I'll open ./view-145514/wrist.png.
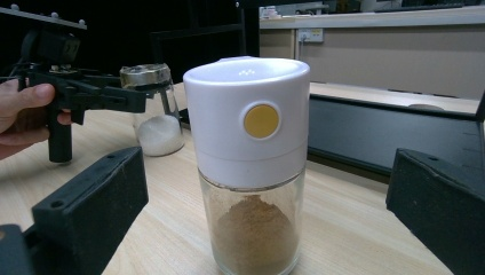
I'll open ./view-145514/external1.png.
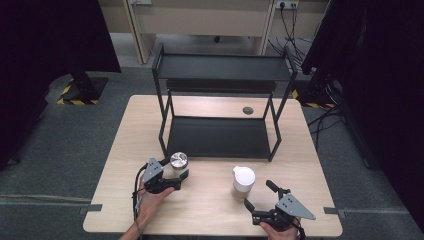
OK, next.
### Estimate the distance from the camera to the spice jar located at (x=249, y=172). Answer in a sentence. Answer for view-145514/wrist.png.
Measured from the camera, the spice jar located at (x=249, y=172) is 12.7 centimeters away.

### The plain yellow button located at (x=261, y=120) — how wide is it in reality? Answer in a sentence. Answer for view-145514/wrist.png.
To fit around the plain yellow button located at (x=261, y=120), the fingers should spread 1.6 centimeters.

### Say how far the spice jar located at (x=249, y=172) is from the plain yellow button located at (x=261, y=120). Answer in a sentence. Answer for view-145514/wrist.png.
The direct distance between the spice jar located at (x=249, y=172) and the plain yellow button located at (x=261, y=120) works out to 2.8 centimeters.

